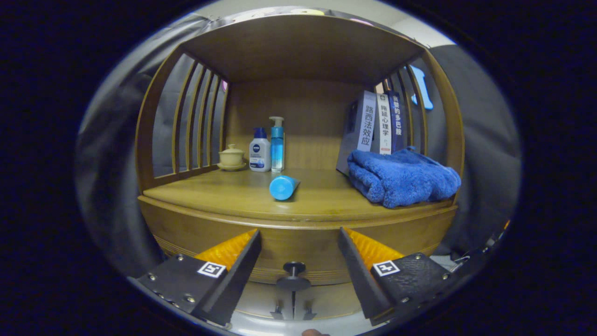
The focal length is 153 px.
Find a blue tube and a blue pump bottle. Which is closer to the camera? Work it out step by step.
Blue tube: pixel (283, 187), depth ≈ 19.6 cm
Blue pump bottle: pixel (276, 145), depth ≈ 43.0 cm
Comparison: 19.6 < 43.0
Closer: blue tube
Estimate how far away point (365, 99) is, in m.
0.32
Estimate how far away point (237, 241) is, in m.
0.11
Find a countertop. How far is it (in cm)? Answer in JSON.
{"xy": [223, 196], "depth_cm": 20.0}
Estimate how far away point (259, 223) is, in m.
0.15
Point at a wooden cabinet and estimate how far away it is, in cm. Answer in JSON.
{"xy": [298, 234], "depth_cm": 14.6}
